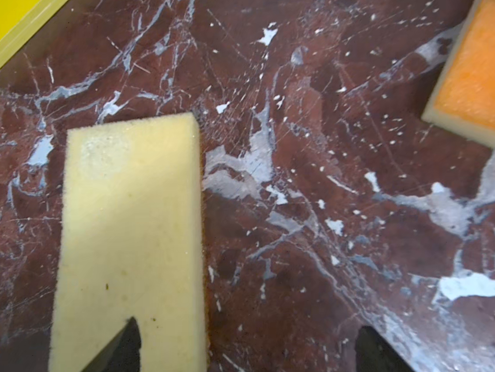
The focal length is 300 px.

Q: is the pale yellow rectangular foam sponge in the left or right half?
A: Left.
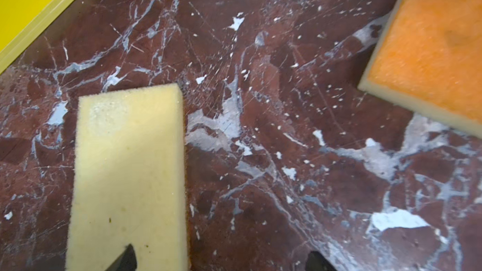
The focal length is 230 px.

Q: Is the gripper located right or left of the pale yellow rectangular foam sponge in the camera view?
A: Right.
